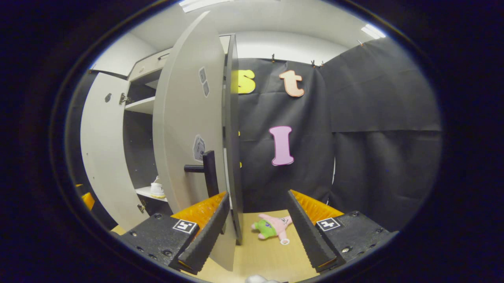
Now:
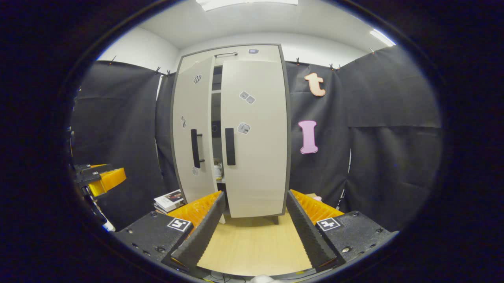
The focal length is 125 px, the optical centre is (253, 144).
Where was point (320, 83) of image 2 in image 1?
[298, 82]
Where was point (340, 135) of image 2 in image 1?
[321, 142]
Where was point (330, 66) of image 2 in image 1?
[312, 63]
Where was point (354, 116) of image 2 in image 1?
[340, 120]
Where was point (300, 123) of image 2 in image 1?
[271, 130]
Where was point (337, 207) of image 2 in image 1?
hidden
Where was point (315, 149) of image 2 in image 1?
[290, 160]
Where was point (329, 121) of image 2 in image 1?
[309, 126]
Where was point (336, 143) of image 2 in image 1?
[316, 151]
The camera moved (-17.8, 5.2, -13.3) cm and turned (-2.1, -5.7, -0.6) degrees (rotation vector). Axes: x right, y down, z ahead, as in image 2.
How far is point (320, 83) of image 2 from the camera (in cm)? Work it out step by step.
In image 1: (298, 82)
Lens distortion: too large to triangulate
Depth by eye ≈ 95.0 cm
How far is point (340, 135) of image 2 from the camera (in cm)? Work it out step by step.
In image 1: (321, 142)
Lens distortion: too large to triangulate
Depth by eye ≈ 95.0 cm
